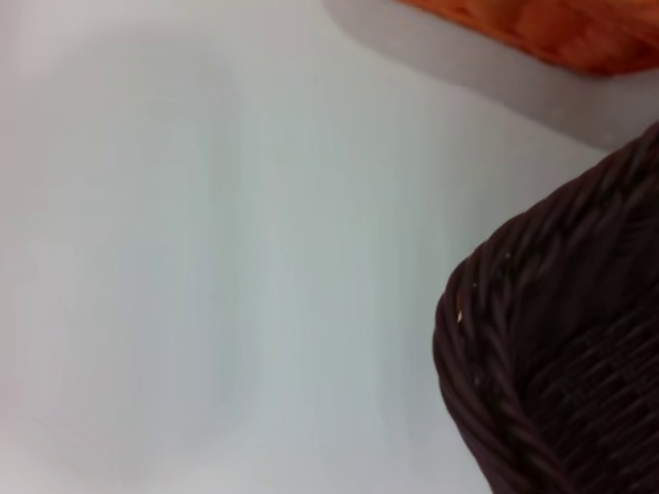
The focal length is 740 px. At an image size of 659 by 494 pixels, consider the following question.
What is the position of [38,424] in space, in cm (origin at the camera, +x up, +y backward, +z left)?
(-6.1, -26.4, 10.0)

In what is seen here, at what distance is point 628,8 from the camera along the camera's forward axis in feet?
0.717

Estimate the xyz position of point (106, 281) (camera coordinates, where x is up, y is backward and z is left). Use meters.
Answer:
(-0.013, -0.280, 0.082)

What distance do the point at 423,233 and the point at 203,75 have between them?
0.363ft

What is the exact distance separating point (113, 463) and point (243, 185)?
111mm

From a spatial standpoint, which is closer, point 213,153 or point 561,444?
point 561,444

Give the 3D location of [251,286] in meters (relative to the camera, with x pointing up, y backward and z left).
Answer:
(-0.015, -0.281, 0.029)

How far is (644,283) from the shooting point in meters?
0.267

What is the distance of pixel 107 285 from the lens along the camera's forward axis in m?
0.279

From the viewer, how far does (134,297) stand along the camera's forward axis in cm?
27.8

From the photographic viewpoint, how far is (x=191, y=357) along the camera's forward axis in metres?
0.272

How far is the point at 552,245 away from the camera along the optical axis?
18.4 cm

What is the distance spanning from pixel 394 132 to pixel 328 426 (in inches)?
4.69

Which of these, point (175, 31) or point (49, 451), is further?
point (175, 31)

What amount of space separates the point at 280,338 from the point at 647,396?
13.0cm

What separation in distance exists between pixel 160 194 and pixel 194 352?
6.4 cm

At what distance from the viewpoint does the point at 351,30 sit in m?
0.316

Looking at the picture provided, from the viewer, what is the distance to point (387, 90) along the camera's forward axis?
30.7 cm

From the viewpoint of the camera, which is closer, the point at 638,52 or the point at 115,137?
the point at 638,52

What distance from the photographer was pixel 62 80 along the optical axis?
30.4cm

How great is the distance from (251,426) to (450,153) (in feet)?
0.431
